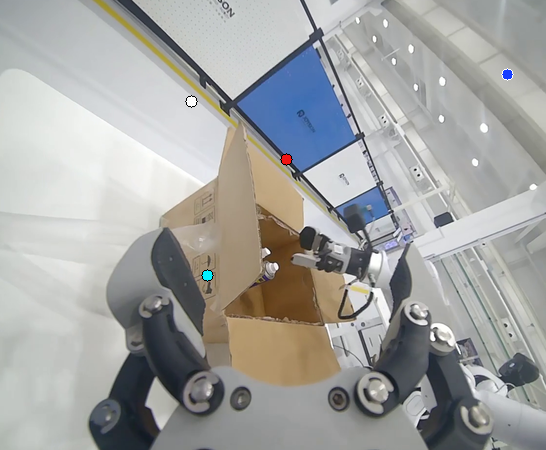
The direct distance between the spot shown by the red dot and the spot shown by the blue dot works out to 5205 mm.
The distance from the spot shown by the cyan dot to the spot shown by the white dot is 2029 mm.
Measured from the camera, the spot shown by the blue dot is 4146 mm away.
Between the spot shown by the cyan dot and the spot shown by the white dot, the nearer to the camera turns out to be the spot shown by the cyan dot.
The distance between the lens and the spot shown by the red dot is 3170 mm.
